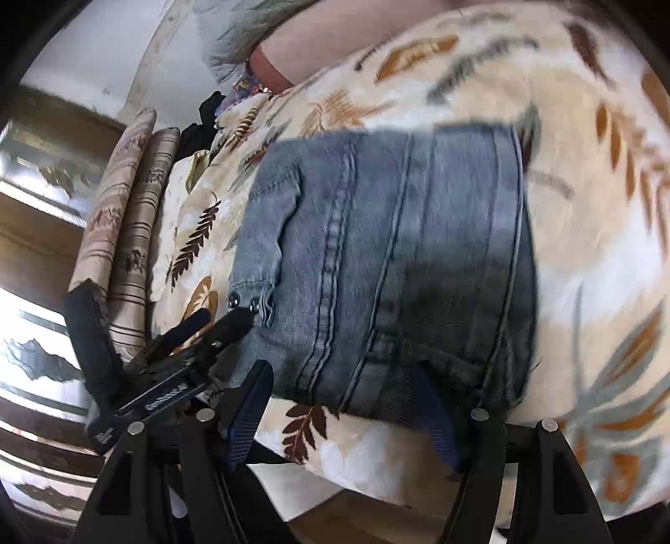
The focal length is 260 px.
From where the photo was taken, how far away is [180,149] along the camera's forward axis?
0.629 metres

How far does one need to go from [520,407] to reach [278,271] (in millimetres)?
180

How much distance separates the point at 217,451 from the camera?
0.201ft

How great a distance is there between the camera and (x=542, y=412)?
9.0 centimetres

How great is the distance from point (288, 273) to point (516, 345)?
15.2cm

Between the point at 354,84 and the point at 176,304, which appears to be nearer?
the point at 354,84

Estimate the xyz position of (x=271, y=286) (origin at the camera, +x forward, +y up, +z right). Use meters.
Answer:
(0.186, 0.006, -0.050)

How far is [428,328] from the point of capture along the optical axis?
13.2 cm

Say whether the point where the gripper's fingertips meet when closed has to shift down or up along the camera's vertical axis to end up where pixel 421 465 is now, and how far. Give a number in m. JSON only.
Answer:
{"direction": "down", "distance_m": 0.066}

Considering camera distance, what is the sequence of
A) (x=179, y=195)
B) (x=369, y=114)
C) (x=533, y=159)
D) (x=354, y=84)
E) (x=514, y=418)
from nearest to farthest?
(x=514, y=418), (x=533, y=159), (x=369, y=114), (x=354, y=84), (x=179, y=195)

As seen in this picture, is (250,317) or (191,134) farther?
(191,134)

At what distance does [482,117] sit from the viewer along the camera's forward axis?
0.501ft

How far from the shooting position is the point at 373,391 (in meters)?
0.145

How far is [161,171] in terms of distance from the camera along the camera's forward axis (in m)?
0.560

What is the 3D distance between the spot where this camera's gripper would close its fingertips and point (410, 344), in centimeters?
4.0

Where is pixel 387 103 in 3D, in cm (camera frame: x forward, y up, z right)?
(23.3, 22.1, 5.5)

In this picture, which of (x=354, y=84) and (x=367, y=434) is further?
(x=354, y=84)

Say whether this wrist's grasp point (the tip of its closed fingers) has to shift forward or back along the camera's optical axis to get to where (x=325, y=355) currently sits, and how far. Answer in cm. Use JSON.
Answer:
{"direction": "forward", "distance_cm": 3.0}

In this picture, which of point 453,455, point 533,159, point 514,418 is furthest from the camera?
point 533,159

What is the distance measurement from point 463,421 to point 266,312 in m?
0.151

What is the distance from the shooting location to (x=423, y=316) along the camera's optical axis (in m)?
0.134

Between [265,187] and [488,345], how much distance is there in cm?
21.5

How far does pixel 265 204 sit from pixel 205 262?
233 mm

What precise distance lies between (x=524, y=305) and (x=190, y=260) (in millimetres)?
483

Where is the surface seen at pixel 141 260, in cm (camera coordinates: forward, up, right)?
(49.3, 8.4, -48.8)

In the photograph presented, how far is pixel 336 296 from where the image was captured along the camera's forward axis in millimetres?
160

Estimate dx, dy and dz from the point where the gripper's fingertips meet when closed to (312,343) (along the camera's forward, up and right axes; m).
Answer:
(0.035, 0.005, -0.019)
